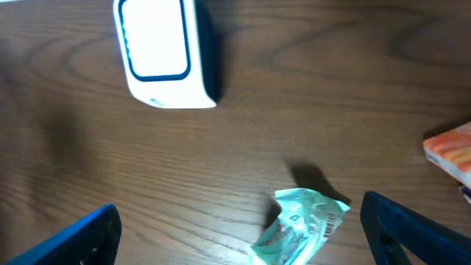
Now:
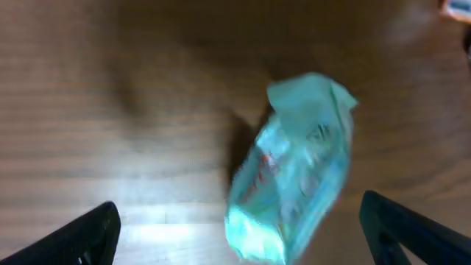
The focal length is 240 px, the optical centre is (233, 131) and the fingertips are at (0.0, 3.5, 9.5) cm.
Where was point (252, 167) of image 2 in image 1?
[272, 229]
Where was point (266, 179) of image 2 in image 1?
[277, 238]
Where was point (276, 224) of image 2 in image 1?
[270, 263]
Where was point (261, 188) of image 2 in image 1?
[274, 242]
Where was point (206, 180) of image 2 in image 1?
[250, 230]
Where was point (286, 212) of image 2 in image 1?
[281, 259]
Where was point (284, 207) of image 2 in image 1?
[281, 256]
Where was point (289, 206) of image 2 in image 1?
[283, 256]
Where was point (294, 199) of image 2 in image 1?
[284, 253]
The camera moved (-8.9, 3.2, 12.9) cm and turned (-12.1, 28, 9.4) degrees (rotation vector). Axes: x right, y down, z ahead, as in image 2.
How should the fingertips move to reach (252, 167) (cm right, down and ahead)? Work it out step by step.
In image 1: (272, 229)
Lens distortion: small
Corrected for the turn = (272, 229) rotated by (12.1, -28, -9.4) degrees = (164, 177)
Parallax in x = 164 - 252 = -88 px
Pixels from centre = 164 - 233 = -69 px
Depth = (focal length * move right - pixels from centre * move ahead) / parallax = (240 * (-8.9) - (-69) * 12.9) / (-88) = (-2136 - (-890.1)) / (-88) = -1245.9 / (-88) = 14.2 cm
Right of the camera = (x - centre x) * depth / focal length = (252 - 233) * 14.2 / 240 = 1.1 cm
Down from the camera = (y - centre y) * depth / focal length = (167 - 131) * 14.2 / 240 = 2.1 cm
From the fingertips = (right, down, depth) - fingertips = (1.1, 2.1, 14.2) - (0.0, 3.5, 9.5) = (1.1, -1.4, 4.7) cm
Between the fingers? no
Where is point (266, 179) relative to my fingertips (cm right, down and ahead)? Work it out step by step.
In image 1: (277, 238)
Lens distortion: small
Corrected for the turn = (277, 238) rotated by (12.1, -28, -9.4) degrees = (170, 184)
Parallax in x = 170 - 266 = -96 px
Pixels from centre = 170 - 233 = -63 px
Depth = (focal length * move right - pixels from centre * move ahead) / parallax = (240 * (-8.9) - (-63) * 12.9) / (-96) = (-2136 - (-812.7)) / (-96) = -1323.3 / (-96) = 13.8 cm
Right of the camera = (x - centre x) * depth / focal length = (266 - 233) * 13.8 / 240 = 1.9 cm
Down from the camera = (y - centre y) * depth / focal length = (179 - 131) * 13.8 / 240 = 2.8 cm
From the fingertips = (right, down, depth) - fingertips = (1.9, 2.8, 13.8) - (0.0, 3.5, 9.5) = (1.9, -0.7, 4.3) cm
Between the fingers? no
